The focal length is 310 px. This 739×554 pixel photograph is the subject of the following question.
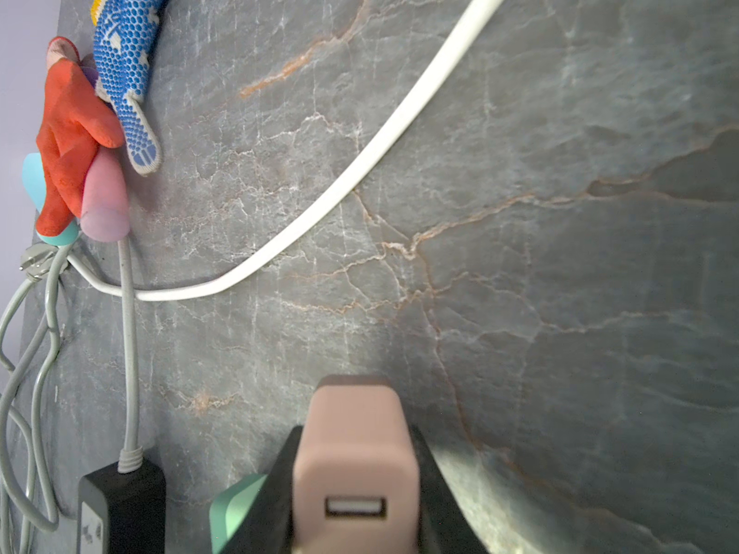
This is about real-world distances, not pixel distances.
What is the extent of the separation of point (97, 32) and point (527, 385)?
0.371 metres

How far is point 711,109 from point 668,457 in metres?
0.080

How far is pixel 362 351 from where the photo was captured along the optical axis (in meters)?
0.126

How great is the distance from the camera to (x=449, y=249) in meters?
0.110

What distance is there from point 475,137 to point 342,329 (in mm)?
83

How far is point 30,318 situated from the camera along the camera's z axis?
0.379 m

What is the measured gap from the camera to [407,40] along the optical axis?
11.9 cm

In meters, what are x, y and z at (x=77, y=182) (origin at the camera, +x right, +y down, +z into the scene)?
(-0.211, -0.064, 0.210)

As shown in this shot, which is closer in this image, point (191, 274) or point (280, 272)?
point (280, 272)

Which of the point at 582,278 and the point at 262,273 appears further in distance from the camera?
the point at 262,273

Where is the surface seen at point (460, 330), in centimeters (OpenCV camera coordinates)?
(3.0, 1.7, 10.8)

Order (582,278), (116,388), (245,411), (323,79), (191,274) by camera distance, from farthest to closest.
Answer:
(116,388), (191,274), (245,411), (323,79), (582,278)

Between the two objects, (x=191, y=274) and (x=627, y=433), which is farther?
(x=191, y=274)

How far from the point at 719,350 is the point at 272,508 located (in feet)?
0.350

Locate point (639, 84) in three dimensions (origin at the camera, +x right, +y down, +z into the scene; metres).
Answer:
(0.071, -0.048, 0.086)

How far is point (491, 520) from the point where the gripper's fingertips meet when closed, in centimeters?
5.1

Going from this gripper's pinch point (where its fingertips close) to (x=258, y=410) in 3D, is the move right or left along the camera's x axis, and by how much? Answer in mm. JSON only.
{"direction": "left", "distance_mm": 50}

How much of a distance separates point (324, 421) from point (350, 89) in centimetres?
12.3

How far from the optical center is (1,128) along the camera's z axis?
374 mm

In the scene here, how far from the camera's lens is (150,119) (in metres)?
0.224

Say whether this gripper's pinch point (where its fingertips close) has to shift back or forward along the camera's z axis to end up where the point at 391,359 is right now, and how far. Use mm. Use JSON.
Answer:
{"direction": "forward", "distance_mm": 24}

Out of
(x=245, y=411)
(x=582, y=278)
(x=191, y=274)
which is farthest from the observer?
(x=191, y=274)

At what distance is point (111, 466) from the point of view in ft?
0.663

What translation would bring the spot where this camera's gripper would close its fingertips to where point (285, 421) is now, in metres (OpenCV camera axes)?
(-0.033, 0.016, 0.051)

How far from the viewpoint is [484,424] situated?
0.339 feet

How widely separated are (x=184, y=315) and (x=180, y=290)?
0.017m

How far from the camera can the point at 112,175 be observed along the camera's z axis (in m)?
0.211
